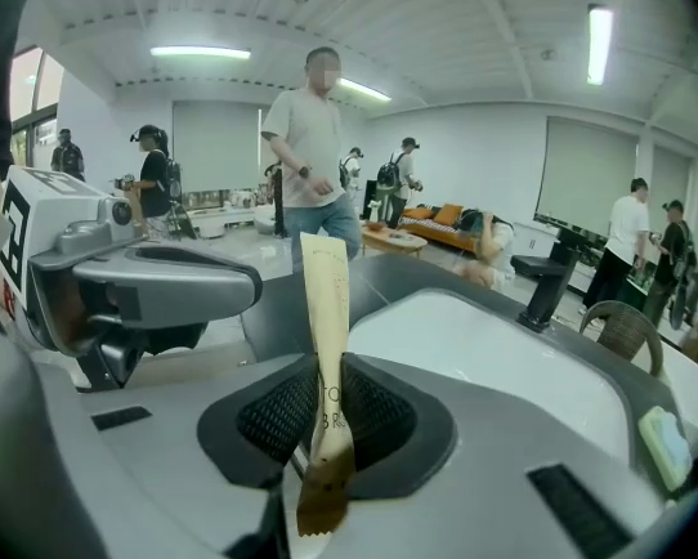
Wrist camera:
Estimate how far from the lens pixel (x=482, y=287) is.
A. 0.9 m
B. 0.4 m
B
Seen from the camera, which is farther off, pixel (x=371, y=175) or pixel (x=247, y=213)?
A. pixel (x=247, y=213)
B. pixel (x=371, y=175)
B
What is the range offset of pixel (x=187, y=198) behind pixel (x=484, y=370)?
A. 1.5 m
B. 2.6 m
B
